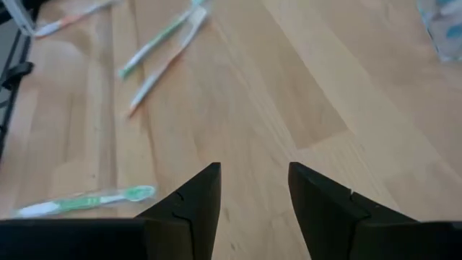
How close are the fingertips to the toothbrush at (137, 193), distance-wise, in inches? 6.3 inches
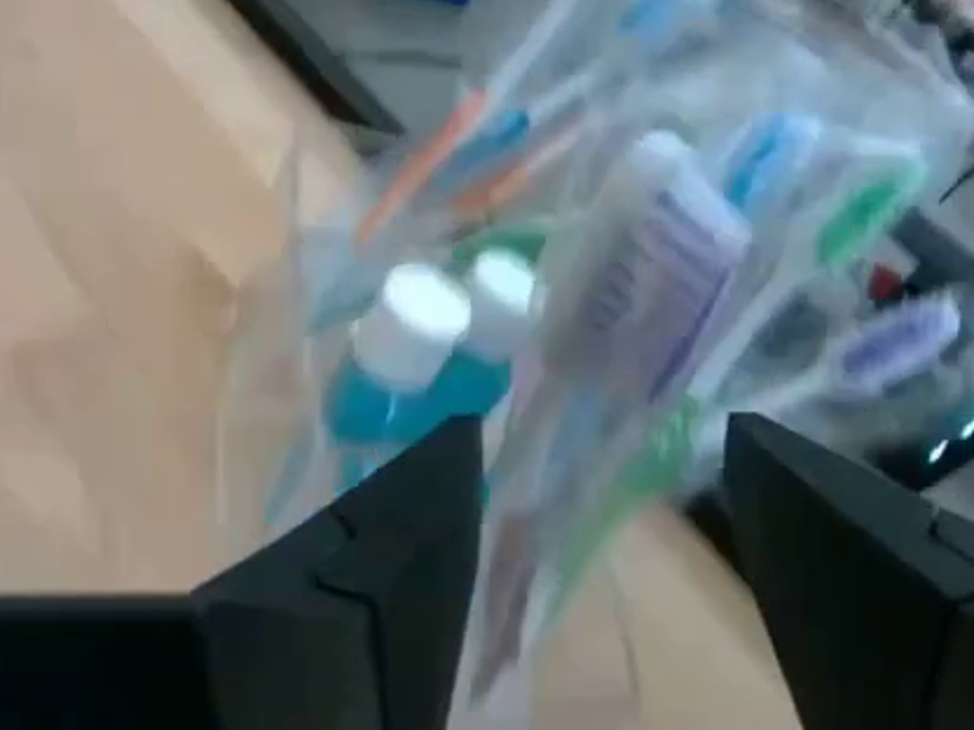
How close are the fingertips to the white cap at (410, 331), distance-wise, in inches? 2.9 inches
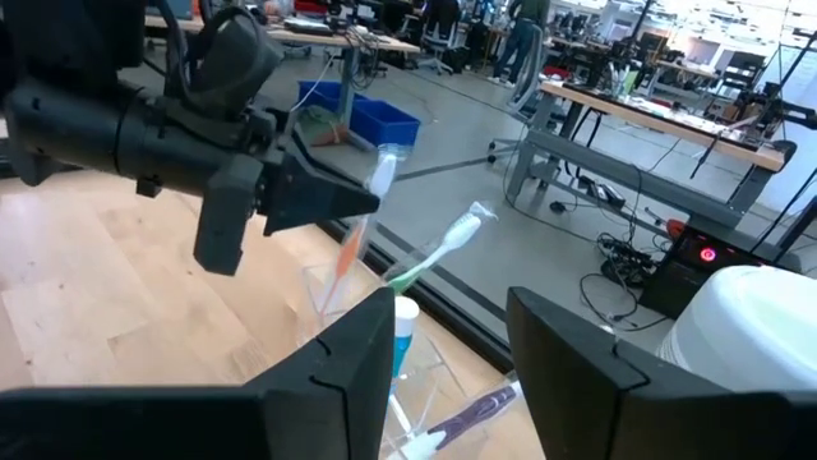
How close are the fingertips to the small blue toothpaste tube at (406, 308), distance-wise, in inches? 7.4 inches
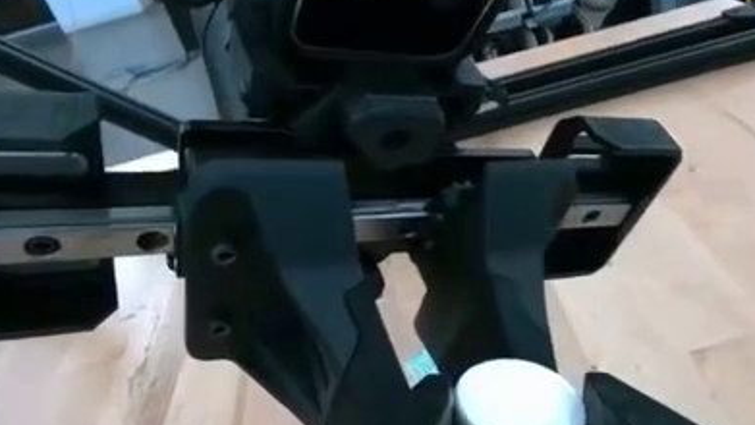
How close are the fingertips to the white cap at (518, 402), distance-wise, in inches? 0.3 inches
